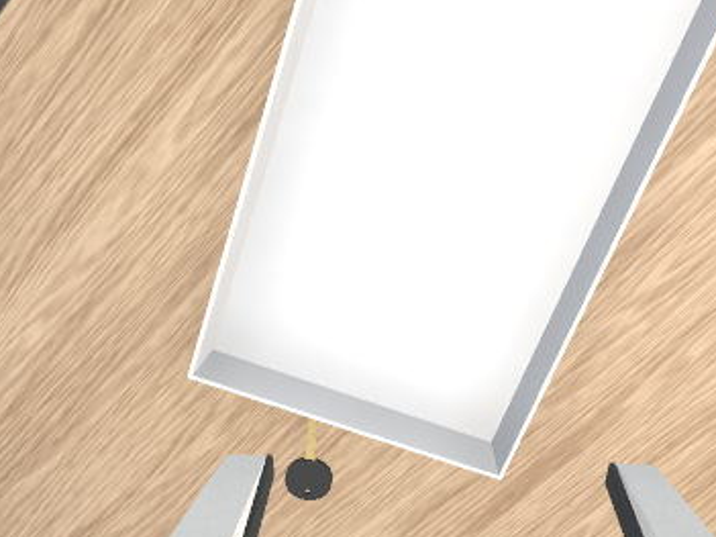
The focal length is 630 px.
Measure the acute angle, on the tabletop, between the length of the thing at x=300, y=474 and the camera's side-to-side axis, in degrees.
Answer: 87
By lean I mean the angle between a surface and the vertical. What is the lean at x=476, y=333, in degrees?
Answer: 90
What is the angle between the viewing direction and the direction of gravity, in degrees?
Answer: 16
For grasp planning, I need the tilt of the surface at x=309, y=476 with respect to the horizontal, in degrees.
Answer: 0
